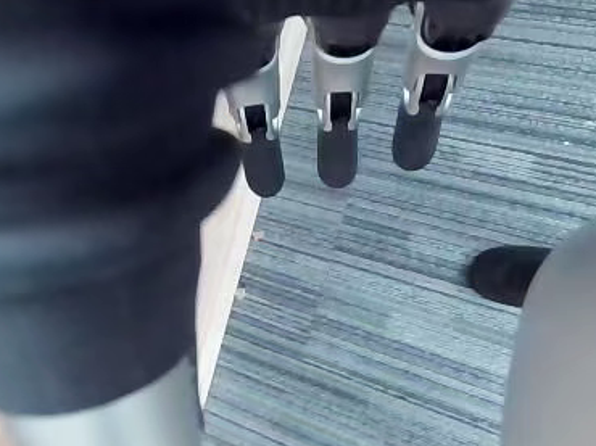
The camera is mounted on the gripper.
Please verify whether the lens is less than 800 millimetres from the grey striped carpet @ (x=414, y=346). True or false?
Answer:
True
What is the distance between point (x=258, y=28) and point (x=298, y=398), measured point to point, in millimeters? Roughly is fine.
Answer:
Approx. 628 millimetres
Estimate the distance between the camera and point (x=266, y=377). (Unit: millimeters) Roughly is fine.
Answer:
Approx. 653 millimetres
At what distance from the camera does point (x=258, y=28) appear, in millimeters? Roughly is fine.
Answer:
Approx. 66 millimetres
